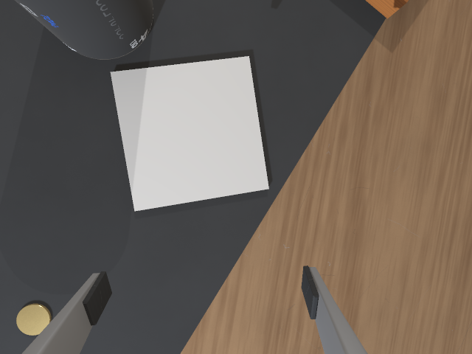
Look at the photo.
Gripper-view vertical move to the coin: down
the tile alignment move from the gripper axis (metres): 0.022 left, then 0.026 up
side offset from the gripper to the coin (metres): 0.137 left
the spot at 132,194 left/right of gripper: left
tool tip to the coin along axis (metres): 0.061
